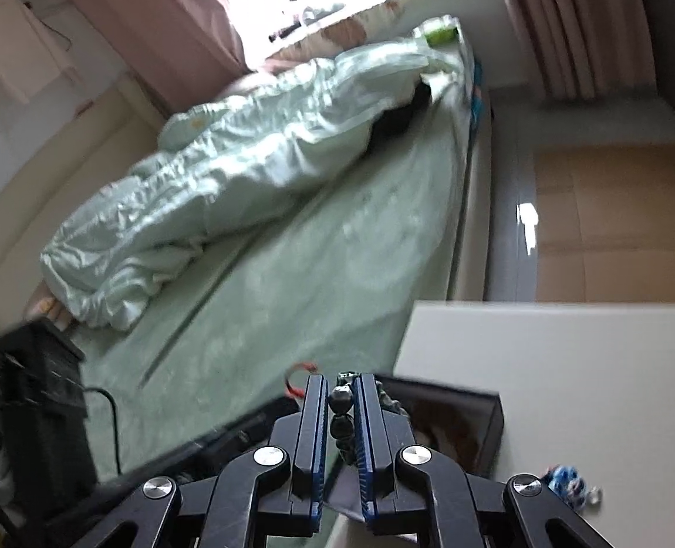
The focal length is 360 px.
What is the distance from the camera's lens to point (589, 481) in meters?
0.18

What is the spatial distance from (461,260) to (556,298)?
1.115 feet

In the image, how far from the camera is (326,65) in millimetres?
1070

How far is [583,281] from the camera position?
739 millimetres

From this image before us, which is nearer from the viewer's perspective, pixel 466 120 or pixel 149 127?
pixel 466 120

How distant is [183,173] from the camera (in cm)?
104.3

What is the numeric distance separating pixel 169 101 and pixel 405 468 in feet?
7.95

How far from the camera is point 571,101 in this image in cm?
119.7

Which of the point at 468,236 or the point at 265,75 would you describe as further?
the point at 265,75

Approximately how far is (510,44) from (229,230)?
139.2 centimetres

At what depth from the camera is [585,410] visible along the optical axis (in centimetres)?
22.1

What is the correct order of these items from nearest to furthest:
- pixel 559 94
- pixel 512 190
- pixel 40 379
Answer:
pixel 40 379 → pixel 512 190 → pixel 559 94

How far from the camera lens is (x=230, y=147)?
1.05 meters

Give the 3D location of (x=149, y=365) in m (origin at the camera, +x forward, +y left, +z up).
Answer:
(0.580, 0.342, -0.163)

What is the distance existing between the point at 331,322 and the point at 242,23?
6.224 feet

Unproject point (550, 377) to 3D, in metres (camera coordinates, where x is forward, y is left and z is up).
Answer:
(0.257, -0.179, -0.084)

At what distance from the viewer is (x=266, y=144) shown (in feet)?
2.50

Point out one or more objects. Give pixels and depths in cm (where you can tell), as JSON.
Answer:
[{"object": "dark bead bracelet", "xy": [340, 413]}, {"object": "white table", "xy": [625, 389], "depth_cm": 21.0}, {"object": "black box", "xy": [455, 423], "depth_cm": 25.8}]
